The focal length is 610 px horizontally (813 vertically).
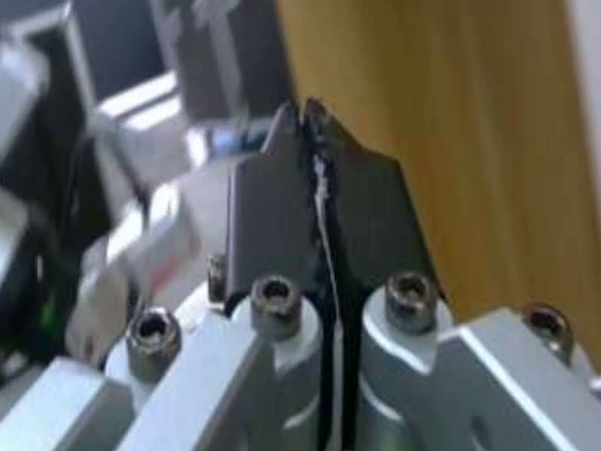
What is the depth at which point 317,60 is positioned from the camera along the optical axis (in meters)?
0.586

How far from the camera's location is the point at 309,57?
0.579 meters

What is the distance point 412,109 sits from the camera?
64.6 cm

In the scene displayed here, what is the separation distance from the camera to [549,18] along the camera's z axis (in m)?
0.745

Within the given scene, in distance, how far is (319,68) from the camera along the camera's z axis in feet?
1.929

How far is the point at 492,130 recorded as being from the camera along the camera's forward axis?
705 mm

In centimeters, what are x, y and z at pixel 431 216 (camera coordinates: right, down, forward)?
(13.7, -0.9, 66.2)

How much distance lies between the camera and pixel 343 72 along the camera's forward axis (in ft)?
1.972

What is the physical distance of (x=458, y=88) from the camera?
67.5cm

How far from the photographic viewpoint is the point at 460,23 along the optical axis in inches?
26.40

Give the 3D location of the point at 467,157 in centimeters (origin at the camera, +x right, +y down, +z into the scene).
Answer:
(18.2, -5.8, 68.7)

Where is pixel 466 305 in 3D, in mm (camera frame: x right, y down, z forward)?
(180, 64, 694)
